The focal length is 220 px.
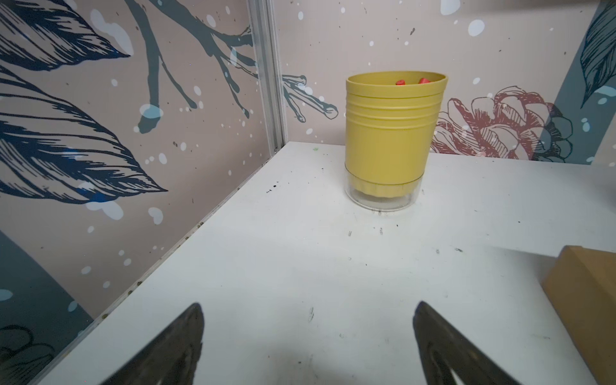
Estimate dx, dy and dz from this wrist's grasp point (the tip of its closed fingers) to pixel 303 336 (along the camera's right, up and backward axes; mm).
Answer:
(-2, -66, -88)

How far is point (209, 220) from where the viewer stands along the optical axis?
31.3cm

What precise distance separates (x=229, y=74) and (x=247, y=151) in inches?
5.86

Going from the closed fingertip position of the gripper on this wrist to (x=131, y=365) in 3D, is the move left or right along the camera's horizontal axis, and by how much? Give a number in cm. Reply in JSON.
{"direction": "left", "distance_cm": 5.0}

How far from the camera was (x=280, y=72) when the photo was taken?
0.52 metres

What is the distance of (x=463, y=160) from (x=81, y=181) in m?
0.57

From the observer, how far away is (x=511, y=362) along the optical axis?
159 mm

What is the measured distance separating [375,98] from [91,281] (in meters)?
0.37

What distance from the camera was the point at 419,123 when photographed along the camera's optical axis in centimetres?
23.7

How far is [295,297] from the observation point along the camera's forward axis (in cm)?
21.0

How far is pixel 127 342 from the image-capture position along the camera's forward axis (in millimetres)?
187

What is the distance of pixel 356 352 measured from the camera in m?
0.17

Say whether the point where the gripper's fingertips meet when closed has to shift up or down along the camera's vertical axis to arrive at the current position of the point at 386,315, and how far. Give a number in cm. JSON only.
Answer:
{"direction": "down", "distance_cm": 5.5}

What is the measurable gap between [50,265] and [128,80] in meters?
0.20

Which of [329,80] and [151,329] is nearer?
[151,329]

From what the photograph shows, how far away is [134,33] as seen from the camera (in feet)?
0.85

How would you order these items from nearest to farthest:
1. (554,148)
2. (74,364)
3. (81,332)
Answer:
1. (74,364)
2. (81,332)
3. (554,148)

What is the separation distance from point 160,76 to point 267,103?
262mm

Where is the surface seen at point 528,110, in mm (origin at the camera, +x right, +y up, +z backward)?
(416, 134, -404)

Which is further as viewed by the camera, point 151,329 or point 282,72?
point 282,72

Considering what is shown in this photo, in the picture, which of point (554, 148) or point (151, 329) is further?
point (554, 148)

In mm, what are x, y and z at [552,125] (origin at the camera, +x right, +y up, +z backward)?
(456, 108, -401)

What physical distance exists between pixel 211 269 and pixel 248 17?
45.7 centimetres

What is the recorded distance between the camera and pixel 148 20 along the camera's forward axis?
0.895 ft

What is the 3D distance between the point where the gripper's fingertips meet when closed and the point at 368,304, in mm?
131

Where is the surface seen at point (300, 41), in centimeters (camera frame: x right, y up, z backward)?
(-1.4, 29.9, -47.5)

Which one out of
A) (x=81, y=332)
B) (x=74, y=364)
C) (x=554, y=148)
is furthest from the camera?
(x=554, y=148)
